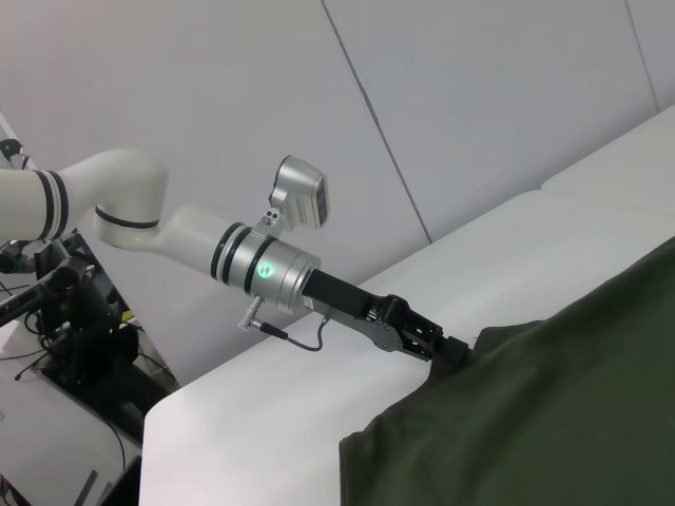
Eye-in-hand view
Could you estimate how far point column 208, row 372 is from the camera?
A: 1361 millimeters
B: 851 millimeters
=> B
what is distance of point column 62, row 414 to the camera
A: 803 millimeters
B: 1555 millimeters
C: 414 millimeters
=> B
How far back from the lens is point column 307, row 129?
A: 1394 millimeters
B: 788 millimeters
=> B
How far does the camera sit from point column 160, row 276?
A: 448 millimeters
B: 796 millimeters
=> B
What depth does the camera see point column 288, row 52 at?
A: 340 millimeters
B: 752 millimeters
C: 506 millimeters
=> B
